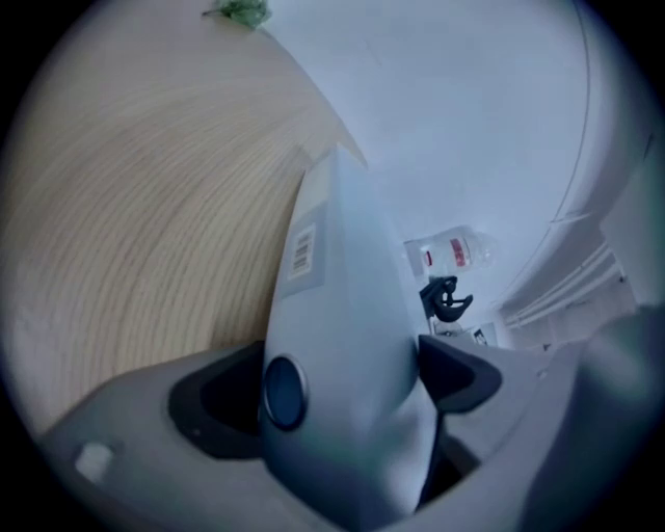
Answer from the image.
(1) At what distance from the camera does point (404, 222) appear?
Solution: About 97.6 centimeters.
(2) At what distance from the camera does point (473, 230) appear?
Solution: About 96.3 centimeters.
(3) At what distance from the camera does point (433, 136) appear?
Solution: About 50.8 centimeters.
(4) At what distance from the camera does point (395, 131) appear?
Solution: About 52.0 centimeters.
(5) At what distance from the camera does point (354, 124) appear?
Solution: About 51.1 centimeters.
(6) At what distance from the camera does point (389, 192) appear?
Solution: About 79.2 centimeters.
